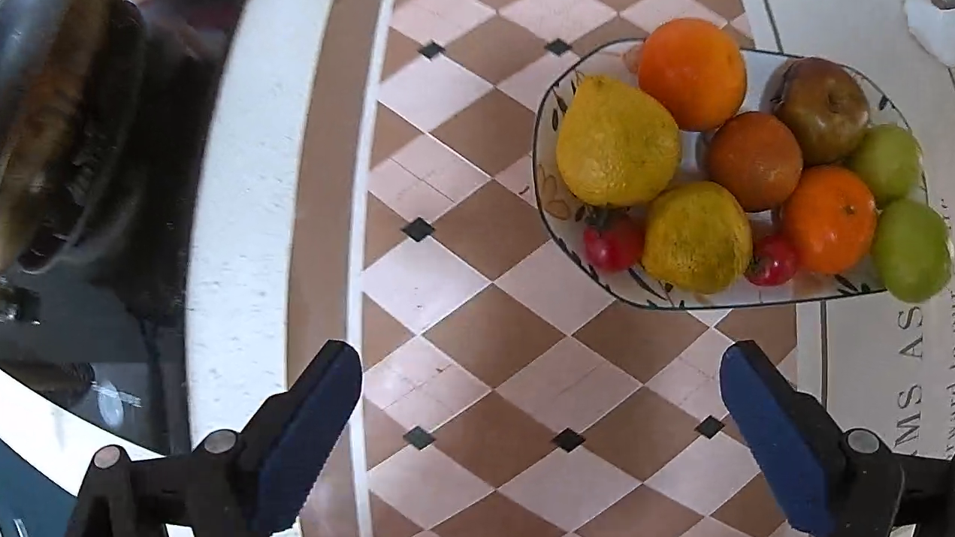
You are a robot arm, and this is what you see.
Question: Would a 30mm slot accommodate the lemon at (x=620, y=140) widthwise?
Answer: no

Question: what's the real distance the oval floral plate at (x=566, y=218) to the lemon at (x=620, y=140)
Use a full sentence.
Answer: The distance of the oval floral plate at (x=566, y=218) from the lemon at (x=620, y=140) is about 54mm.

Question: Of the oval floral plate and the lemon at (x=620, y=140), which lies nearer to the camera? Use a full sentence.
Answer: Between the oval floral plate and the lemon at (x=620, y=140), the one more in the foreground is the lemon.

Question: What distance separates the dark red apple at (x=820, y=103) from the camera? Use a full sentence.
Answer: The camera is separated from the dark red apple at (x=820, y=103) by 217mm.

